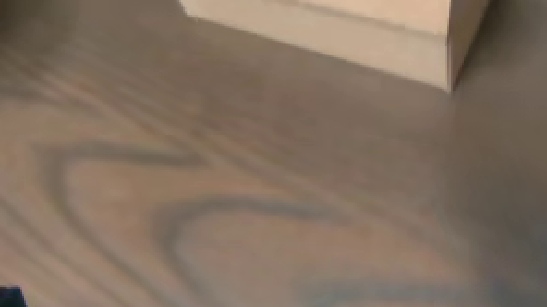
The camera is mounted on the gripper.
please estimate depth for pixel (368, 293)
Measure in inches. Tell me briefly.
Seen from the camera, pixel (368, 293) lies at a depth of 12 inches.
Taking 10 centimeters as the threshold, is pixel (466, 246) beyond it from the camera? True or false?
true
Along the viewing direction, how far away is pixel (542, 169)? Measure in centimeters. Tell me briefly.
The camera sees pixel (542, 169) at a depth of 31 centimeters.
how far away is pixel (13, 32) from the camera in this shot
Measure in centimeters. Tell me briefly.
Pixel (13, 32) lies at roughly 45 centimeters from the camera.
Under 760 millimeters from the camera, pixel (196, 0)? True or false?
true
